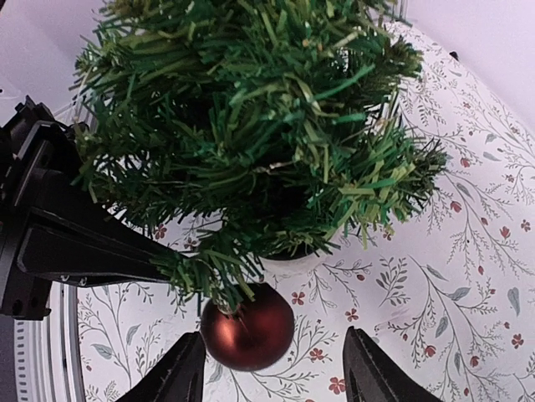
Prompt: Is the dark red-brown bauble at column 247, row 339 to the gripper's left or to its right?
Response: left

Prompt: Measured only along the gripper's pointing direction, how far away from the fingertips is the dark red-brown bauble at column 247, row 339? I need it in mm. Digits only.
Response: 17

